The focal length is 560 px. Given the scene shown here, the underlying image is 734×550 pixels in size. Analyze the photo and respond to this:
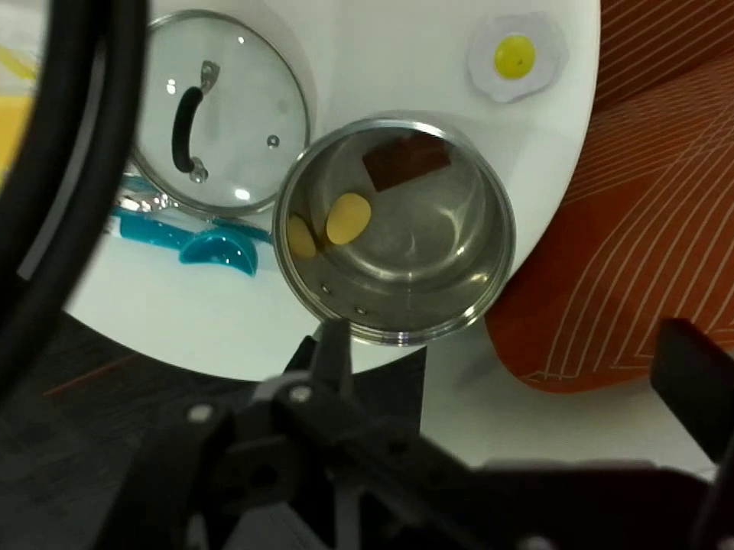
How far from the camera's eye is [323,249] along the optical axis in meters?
0.507

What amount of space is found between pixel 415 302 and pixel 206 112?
0.791ft

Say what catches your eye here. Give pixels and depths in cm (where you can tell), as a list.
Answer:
- blue scoop [219,249]: 51.5 cm
- toy fried egg [515,58]: 42.6 cm
- red patterned sofa [712,207]: 45.9 cm
- glass lid [246,115]
- steel pot [430,283]: 50.2 cm

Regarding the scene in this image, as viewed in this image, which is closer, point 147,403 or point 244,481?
point 244,481

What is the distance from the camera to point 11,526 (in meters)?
1.908

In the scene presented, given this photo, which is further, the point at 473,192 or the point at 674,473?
the point at 473,192

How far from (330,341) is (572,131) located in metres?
0.381

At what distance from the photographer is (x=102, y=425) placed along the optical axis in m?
1.667

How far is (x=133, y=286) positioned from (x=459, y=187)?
33.6 cm

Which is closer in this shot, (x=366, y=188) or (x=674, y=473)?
(x=674, y=473)

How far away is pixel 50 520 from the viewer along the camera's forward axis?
1.869 m

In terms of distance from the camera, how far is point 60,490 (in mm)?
1803

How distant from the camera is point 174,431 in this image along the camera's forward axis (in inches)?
4.07

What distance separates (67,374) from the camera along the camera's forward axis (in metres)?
1.603

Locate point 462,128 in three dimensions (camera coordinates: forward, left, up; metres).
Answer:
(0.461, -0.079, 0.121)

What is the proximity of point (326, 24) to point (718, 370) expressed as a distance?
0.401 m

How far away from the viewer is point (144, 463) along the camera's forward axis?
0.095 m

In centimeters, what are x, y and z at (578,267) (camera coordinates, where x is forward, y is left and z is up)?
(49.8, -19.1, 0.7)
